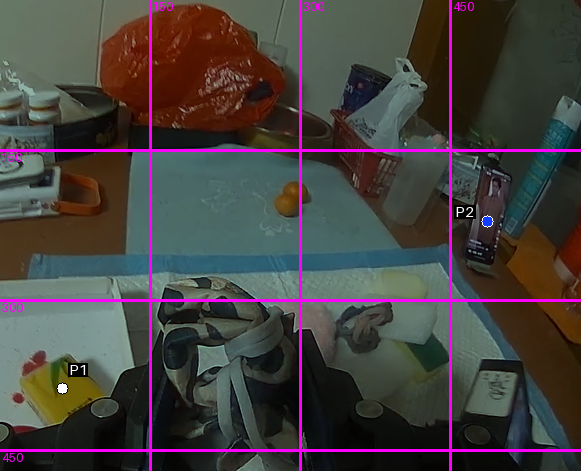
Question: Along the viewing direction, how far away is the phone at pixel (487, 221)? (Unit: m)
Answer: 0.571 metres.

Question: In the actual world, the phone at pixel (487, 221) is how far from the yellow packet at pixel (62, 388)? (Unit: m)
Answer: Around 0.631 metres.

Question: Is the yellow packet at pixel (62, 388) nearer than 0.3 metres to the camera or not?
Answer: yes

